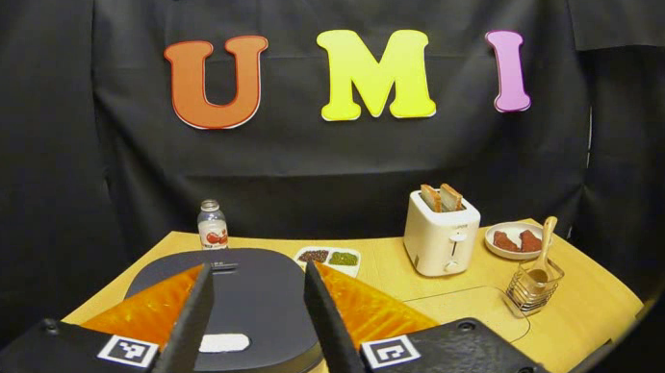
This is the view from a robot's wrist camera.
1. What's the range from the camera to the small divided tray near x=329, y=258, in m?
About 0.732 m.
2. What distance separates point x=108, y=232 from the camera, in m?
About 0.807 m.
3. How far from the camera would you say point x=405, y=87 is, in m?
About 0.866 m.
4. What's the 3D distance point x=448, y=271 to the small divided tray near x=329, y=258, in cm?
About 28.5 cm.
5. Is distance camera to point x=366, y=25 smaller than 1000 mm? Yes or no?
Yes.
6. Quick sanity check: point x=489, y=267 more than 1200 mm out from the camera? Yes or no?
No.
